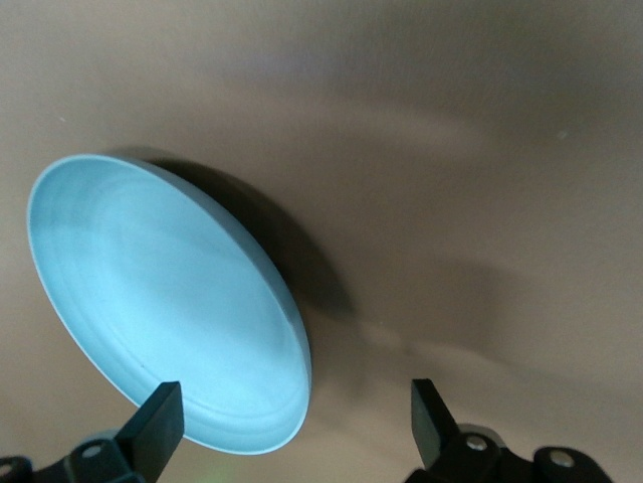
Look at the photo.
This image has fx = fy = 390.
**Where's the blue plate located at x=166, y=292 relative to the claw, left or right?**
Left, no doubt.

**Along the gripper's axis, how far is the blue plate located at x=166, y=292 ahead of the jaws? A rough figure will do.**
8 cm along the approach axis.

